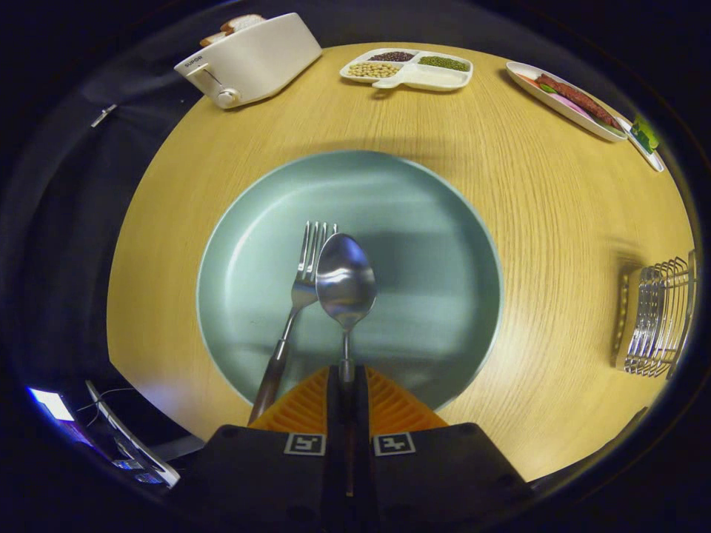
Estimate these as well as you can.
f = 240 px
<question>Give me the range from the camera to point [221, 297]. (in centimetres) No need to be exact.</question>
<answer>Roughly 17 cm.</answer>
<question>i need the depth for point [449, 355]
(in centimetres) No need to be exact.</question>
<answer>Around 13 cm.</answer>
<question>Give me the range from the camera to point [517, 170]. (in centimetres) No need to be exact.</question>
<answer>Roughly 15 cm.</answer>
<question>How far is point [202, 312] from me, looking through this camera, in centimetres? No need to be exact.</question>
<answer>Around 16 cm.</answer>
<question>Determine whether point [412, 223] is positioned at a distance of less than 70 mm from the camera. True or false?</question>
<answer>false</answer>
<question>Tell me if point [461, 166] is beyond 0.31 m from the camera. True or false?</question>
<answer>false</answer>
